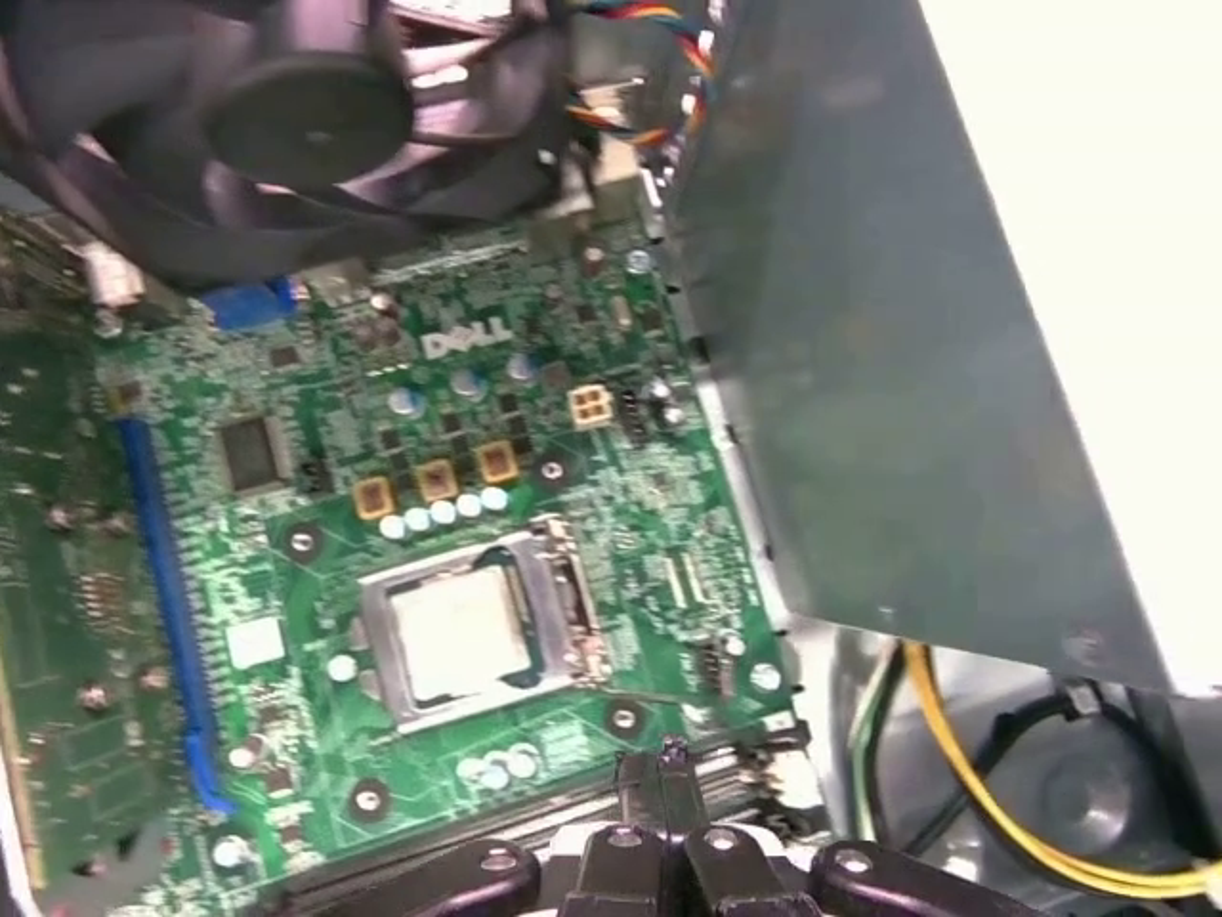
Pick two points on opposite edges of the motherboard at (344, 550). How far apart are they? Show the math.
True size ≈ 16.2 cm
Edge pixels: (270, 310), (436, 843)
Apparent size = sqrt((436 - 270)^2 + (843 - 310)^2) = 558 px
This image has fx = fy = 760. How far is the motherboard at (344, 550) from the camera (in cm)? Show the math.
Depth = focal length * true size / apparent size = 760 * 16.2 / 558 = 22.1 cm
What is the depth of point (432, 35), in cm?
15.3
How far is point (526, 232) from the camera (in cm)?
21.4
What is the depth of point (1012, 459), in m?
0.105
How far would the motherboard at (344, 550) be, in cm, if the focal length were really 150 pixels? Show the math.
Depth = focal length * true size / apparent size = 150 * 16.2 / 558 = 4.4 cm
